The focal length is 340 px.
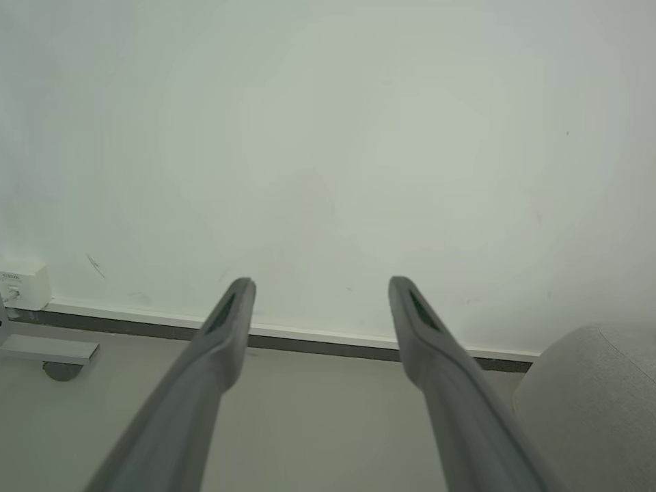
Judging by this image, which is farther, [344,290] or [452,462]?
[344,290]

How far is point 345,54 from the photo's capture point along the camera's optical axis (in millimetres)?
545

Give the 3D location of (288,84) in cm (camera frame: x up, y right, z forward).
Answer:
(26.7, -6.6, 55.5)

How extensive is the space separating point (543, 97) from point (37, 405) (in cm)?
104.9

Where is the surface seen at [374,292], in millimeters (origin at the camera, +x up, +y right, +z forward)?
(-104, 105, 748)

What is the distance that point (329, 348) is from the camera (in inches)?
31.60

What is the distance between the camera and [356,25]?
1.734ft

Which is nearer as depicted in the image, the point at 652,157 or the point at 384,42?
the point at 384,42

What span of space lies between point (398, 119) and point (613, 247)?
58.4cm

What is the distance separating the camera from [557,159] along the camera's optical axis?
64.9 cm

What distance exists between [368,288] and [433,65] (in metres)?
0.44

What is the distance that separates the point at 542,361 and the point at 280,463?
0.50 meters

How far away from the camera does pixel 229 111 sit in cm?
56.3

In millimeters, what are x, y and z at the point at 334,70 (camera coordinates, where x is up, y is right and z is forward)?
(287, 10, 553)

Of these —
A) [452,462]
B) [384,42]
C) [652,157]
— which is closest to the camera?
[452,462]

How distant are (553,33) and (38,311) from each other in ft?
3.65

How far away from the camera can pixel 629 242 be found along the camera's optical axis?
746 millimetres

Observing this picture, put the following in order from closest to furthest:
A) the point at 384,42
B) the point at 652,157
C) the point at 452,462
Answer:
the point at 452,462, the point at 384,42, the point at 652,157

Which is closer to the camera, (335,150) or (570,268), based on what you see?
(335,150)

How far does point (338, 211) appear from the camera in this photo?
2.158ft

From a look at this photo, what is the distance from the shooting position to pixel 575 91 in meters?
0.60

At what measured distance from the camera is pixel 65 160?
566 mm

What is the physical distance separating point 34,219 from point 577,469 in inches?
40.48
